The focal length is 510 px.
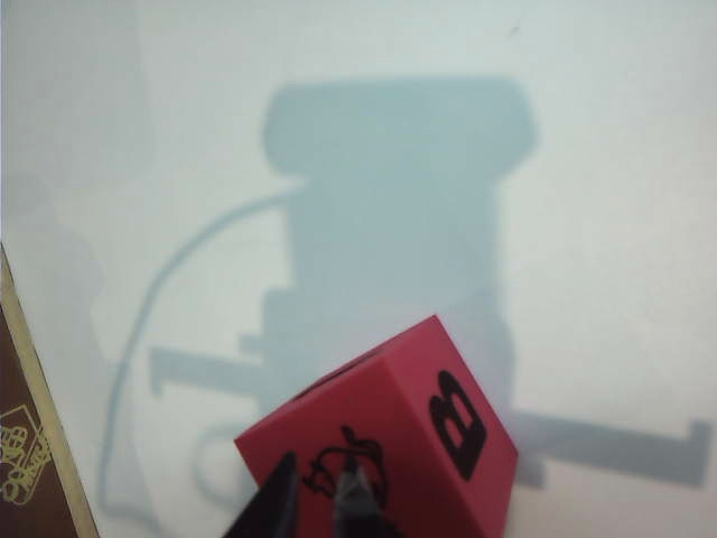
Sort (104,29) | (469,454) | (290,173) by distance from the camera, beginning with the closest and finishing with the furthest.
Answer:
(469,454), (290,173), (104,29)

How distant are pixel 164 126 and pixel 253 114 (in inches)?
1.58

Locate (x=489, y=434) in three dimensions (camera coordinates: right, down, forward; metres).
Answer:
(0.034, 0.046, 0.145)

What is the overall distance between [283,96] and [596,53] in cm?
9.6

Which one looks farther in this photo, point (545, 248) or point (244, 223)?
point (244, 223)

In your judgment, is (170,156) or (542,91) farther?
(170,156)

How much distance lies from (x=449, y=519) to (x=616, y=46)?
125 mm

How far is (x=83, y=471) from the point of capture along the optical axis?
0.234m

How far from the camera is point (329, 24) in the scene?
163 mm

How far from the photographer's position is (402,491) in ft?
0.383

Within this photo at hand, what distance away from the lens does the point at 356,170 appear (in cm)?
16.6

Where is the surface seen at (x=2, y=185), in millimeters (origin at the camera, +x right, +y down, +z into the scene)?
(-165, -38, 231)

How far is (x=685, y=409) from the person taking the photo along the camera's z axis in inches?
5.46

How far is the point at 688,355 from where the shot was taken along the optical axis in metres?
0.137

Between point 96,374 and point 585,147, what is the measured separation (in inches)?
8.33

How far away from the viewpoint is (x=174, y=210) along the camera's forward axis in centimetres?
19.6

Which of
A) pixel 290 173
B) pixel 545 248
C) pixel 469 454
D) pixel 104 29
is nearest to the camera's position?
pixel 469 454

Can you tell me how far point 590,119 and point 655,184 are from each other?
0.079ft

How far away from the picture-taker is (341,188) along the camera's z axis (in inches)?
6.64

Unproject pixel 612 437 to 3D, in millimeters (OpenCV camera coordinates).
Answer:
(70, 48, 147)

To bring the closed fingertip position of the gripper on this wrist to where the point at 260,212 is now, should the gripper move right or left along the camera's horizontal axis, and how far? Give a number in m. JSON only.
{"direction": "left", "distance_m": 0.029}

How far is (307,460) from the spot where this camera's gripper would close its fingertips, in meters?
0.032

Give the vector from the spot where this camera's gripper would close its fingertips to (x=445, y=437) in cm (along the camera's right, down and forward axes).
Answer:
(2.7, 0.1, 2.5)

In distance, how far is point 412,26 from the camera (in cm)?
15.3

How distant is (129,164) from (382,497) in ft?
0.521

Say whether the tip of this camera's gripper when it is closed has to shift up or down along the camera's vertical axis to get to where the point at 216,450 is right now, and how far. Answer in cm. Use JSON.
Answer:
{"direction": "down", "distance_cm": 3.3}
